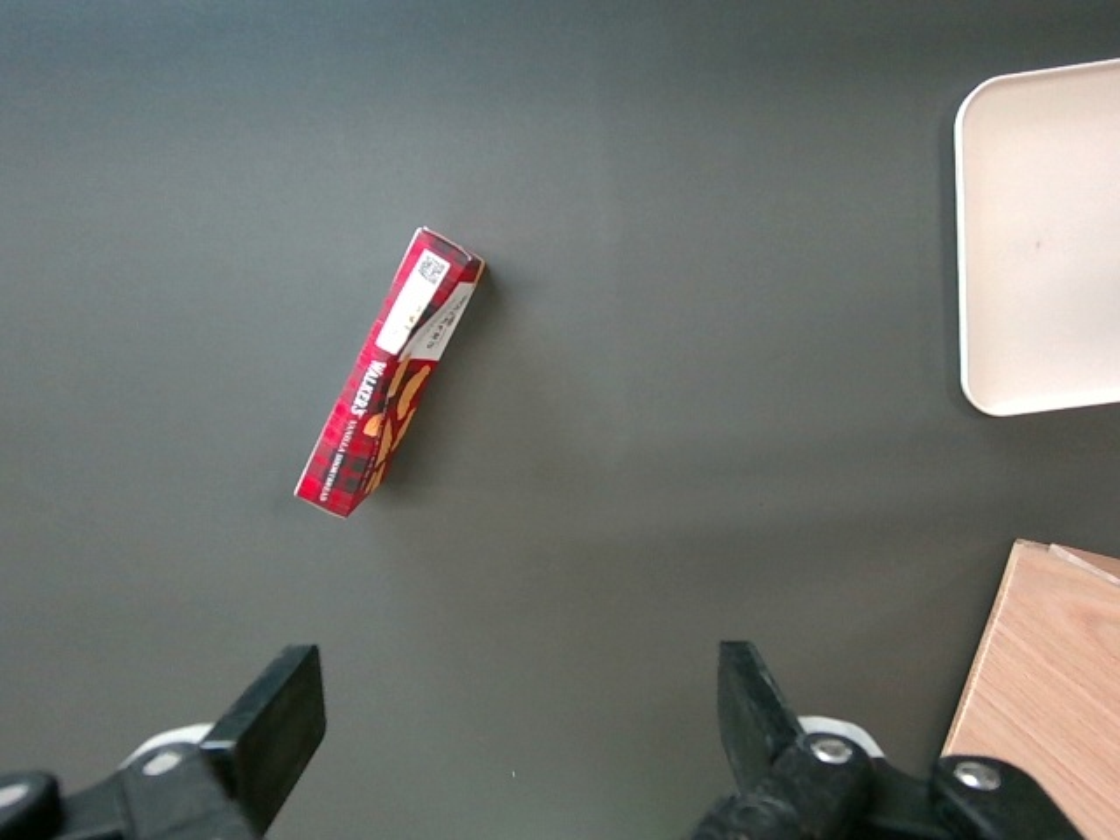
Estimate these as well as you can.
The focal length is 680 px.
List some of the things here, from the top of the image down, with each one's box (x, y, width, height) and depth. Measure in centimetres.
1. white plastic tray: [956, 60, 164, 356], 53.6 cm
2. red cookie box: [296, 228, 189, 288], 45.5 cm

